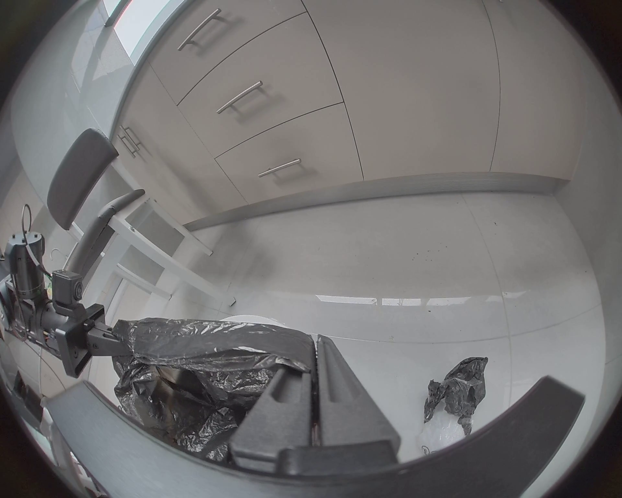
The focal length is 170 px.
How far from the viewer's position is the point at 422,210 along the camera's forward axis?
0.450 metres

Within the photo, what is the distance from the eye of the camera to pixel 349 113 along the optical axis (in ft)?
1.037

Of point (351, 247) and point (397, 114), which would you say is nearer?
point (397, 114)

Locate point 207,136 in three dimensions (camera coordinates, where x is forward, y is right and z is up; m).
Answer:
(0.420, -0.329, 0.359)

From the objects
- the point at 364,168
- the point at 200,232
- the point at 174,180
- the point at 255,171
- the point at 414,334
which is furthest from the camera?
the point at 200,232

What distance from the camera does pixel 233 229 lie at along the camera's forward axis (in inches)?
31.94

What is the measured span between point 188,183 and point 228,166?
0.274m

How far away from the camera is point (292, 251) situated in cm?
55.7

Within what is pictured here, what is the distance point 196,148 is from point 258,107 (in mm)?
292

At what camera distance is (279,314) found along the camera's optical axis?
43.0cm

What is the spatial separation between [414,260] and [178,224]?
0.866 m

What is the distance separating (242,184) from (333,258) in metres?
0.422

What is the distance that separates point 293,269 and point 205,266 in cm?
50.3

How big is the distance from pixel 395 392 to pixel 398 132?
553 millimetres

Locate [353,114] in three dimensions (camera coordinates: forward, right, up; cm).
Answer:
(31.7, 10.0, 30.8)

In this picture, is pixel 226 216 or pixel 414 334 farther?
pixel 226 216

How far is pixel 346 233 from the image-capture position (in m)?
0.514

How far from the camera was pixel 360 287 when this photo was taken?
393 millimetres

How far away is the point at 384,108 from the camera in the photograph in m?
0.285

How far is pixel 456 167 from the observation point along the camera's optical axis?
0.330m

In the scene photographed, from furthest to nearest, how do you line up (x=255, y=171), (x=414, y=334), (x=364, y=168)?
(x=255, y=171)
(x=364, y=168)
(x=414, y=334)

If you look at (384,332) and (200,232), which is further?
(200,232)

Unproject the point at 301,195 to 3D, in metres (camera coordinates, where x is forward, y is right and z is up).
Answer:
(0.625, -0.032, 0.205)
